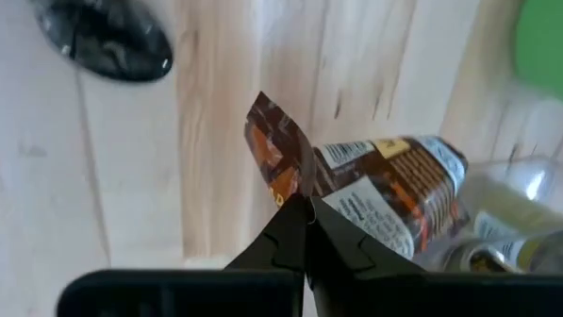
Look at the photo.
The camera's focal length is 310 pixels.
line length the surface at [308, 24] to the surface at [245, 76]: 0.04 meters
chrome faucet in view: false
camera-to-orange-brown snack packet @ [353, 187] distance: 0.13 meters
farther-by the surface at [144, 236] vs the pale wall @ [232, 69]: not in view
